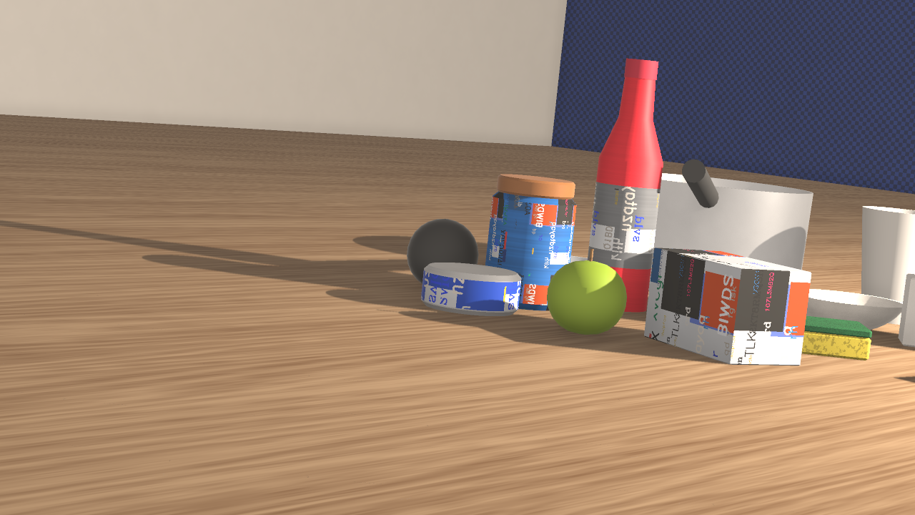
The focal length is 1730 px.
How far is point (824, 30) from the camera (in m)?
5.036
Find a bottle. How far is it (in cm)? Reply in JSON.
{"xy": [630, 187], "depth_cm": 158.3}
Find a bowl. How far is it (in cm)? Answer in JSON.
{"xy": [851, 311], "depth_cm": 160.8}
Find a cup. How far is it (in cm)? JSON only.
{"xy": [887, 252], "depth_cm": 170.6}
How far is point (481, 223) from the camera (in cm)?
239.7
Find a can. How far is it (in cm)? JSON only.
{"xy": [471, 289], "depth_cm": 146.2}
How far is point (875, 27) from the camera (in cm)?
493.4
